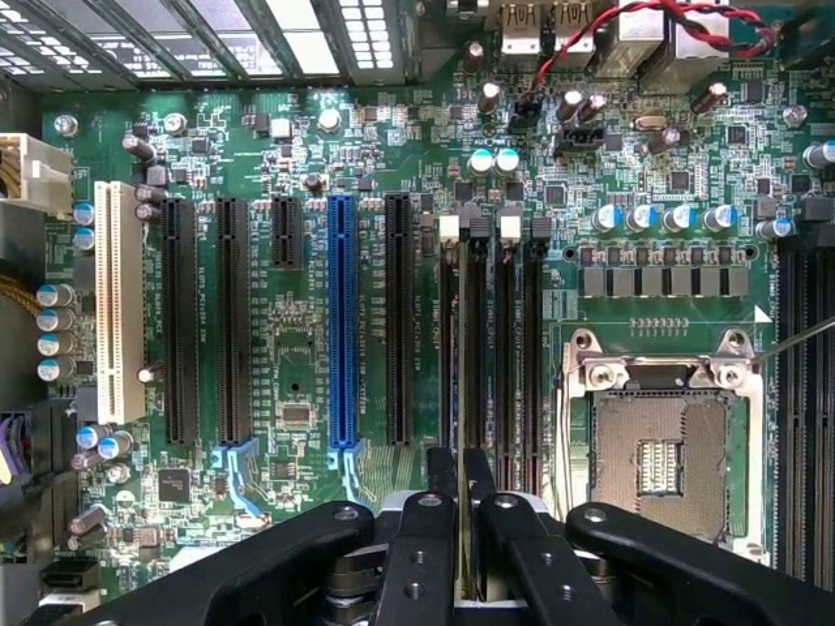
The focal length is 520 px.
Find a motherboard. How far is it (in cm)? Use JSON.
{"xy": [329, 283], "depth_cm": 18.6}
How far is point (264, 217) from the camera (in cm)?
19.4
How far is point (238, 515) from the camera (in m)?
0.195
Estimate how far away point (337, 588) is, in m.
0.098
